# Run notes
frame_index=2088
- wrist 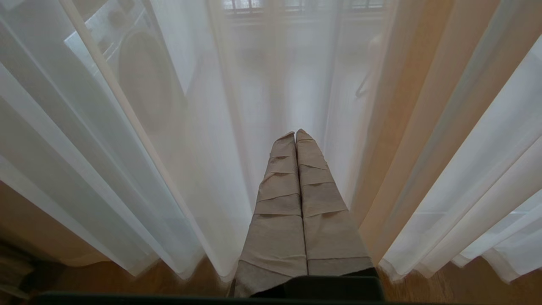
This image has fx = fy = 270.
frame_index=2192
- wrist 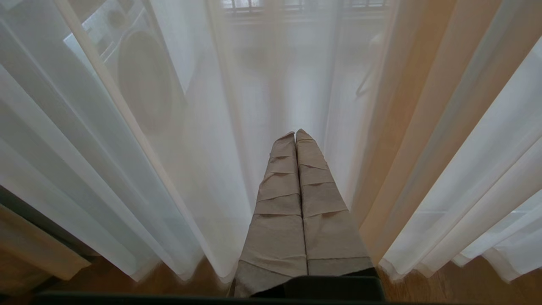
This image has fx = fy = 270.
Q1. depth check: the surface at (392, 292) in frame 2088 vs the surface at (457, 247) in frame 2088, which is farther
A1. The surface at (392, 292) in frame 2088.

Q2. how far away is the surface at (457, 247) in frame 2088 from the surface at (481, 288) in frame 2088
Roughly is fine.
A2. 327 millimetres.

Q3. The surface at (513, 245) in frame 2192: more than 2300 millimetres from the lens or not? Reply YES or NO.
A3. NO.

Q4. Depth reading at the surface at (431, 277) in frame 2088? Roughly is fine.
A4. 1062 millimetres.

